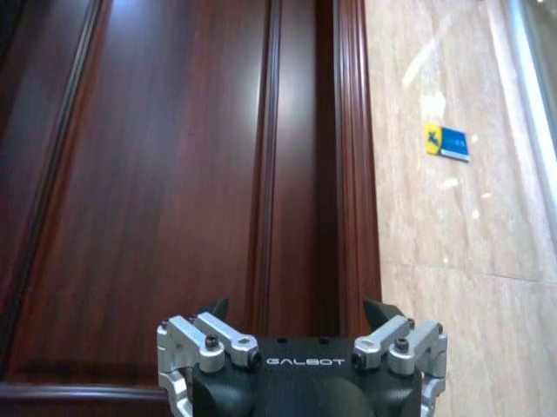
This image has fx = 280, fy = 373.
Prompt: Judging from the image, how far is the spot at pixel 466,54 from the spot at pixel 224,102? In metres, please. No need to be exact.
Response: 0.66m.

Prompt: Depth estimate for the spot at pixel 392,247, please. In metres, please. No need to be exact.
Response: 0.56m.

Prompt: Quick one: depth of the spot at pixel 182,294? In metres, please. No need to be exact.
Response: 0.53m.

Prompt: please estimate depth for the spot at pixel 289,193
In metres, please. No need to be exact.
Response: 0.64m.

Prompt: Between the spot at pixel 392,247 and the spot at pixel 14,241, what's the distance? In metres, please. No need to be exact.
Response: 0.68m.

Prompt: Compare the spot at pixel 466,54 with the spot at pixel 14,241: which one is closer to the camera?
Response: The spot at pixel 14,241.

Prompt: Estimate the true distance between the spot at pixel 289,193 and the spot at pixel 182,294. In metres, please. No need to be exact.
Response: 0.28m.

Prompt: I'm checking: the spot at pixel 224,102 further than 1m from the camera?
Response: No.

